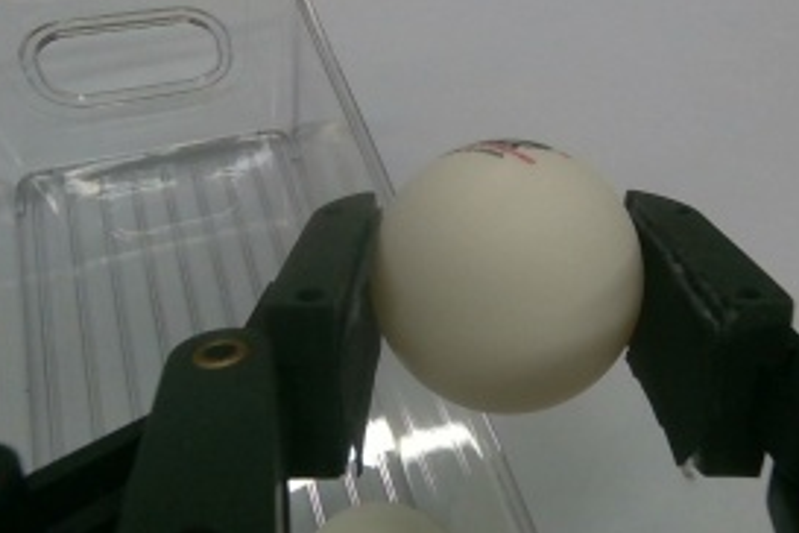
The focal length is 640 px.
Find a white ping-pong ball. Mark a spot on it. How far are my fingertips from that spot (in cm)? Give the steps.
Where the fingertips would meet: pixel (493, 247), depth ~ 11.4 cm
White ping-pong ball: pixel (504, 279), depth ~ 7.0 cm
Forward = object depth - fingertip depth = 7.0 - 11.4 = -4.4 cm
Right of the fingertips ~ -0.2 cm
Down from the fingertips ~ 0.1 cm
Total distance = sqrt(forward**2 + right**2 + down**2) = sqrt((-4.4)**2 + (-0.2)**2 + 0.1**2) = 4.4 cm
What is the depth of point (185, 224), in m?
0.21
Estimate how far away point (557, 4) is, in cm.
31.4
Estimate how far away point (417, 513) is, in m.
0.14
